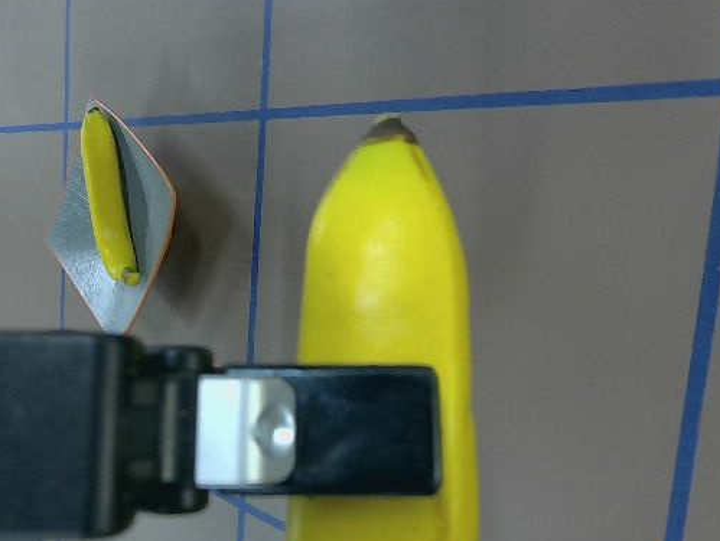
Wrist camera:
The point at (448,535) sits 11.7 cm from the camera.
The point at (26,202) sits 97.8 cm from the camera.
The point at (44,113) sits 93.4 cm from the camera.
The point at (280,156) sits 63.1 cm from the camera.
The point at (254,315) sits 65.9 cm from the camera.
